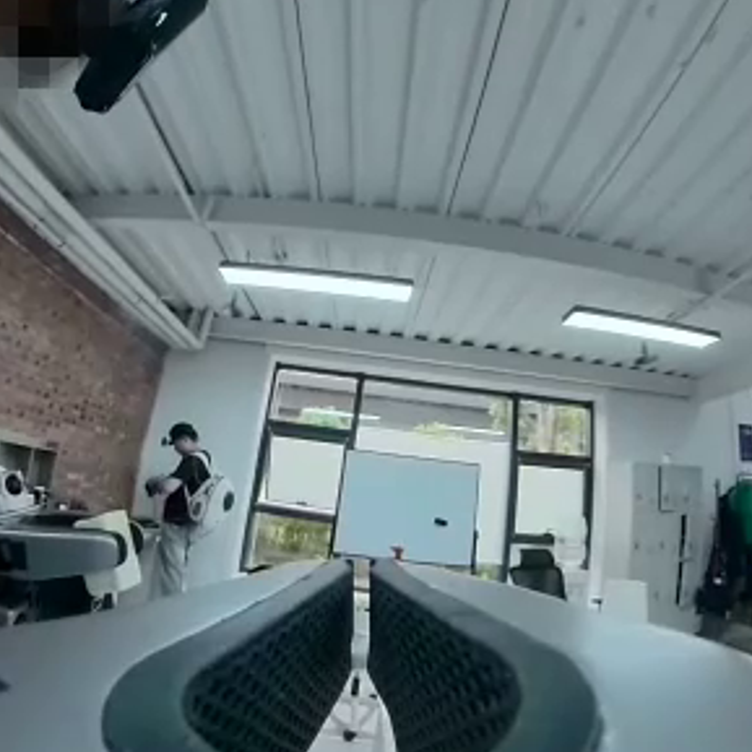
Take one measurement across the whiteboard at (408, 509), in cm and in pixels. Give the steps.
Physical size ≈ 117.6 cm
Edges: (340, 502), (477, 518)
Apparent size = √((477 − 340)² + (518 − 502)²) = 138 px
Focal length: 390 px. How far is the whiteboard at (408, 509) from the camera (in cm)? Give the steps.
Distance = focal length × physical size / apparent size = 390 × 117.6 / 138 = 332.3 cm
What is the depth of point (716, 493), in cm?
312.3
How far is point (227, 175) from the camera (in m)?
2.029
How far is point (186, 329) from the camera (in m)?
3.425
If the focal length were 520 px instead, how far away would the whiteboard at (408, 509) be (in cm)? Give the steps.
Distance = focal length × physical size / apparent size = 520 × 117.6 / 138 = 443.1 cm
